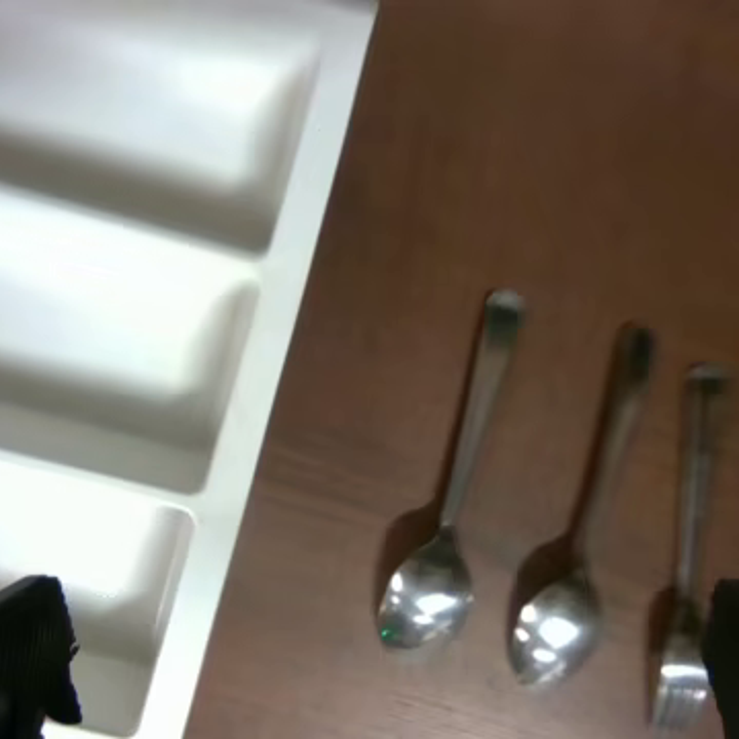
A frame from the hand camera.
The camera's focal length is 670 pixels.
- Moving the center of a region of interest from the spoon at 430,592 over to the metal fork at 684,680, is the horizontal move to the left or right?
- right
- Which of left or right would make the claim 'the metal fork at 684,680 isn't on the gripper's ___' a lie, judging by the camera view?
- right
